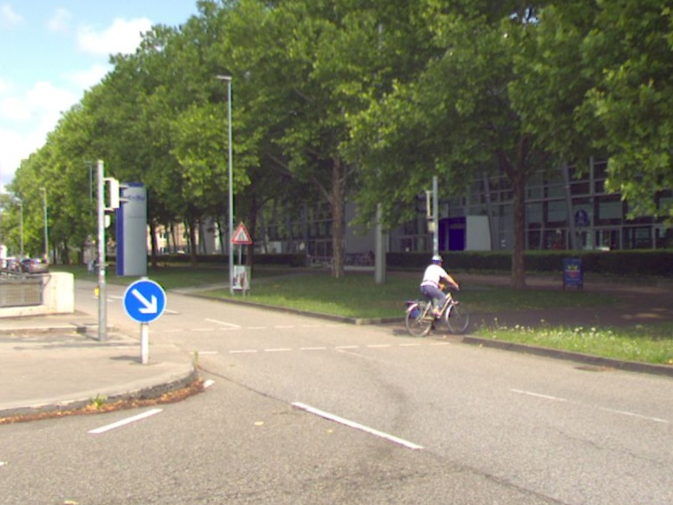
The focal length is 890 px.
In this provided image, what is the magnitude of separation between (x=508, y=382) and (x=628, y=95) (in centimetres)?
696

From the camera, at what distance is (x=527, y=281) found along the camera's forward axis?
41646 mm

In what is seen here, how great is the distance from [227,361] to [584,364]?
21.1ft

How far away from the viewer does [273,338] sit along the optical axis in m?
21.0

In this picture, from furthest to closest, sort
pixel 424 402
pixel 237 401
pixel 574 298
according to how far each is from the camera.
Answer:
pixel 574 298, pixel 424 402, pixel 237 401

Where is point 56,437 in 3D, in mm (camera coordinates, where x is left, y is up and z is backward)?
(2631, -1694, -8436)

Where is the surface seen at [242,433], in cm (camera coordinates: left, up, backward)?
(98, -185, -941)

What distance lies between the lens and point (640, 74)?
17.7 meters

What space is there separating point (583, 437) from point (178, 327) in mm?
15807

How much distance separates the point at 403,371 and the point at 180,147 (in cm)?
4048

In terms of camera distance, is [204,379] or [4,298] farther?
[4,298]

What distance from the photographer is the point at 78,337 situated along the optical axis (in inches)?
740

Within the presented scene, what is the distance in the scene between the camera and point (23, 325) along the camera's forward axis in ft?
67.1

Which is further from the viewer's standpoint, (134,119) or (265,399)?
(134,119)

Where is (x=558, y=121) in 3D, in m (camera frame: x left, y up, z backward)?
(-6.40, 3.68, -25.65)

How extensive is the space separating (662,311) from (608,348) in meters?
10.5

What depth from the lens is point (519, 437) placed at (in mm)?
9819

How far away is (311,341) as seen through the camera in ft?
67.3

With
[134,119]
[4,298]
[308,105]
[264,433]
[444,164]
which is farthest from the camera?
[134,119]

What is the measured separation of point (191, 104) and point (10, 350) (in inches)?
1369

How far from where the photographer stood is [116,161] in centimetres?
6445

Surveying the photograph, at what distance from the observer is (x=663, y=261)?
34.1m

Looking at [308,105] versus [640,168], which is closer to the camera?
[640,168]
